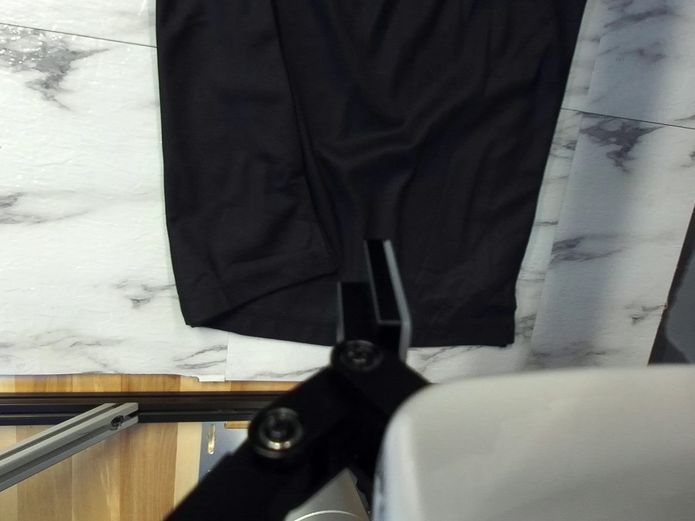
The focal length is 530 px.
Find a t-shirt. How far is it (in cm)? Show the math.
Position in the image: (429, 158)
Endpoints: (164, 162), (545, 162)
Span in the image = 545 - 164 = 381 px
Physical span ≈ 34.0 cm
Distance from the camera = focal length × physical span / span in the image = 530 × 34.0 / 381 = 47.3 cm
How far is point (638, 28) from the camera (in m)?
0.481
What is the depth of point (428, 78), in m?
0.450
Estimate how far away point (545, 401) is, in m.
0.075
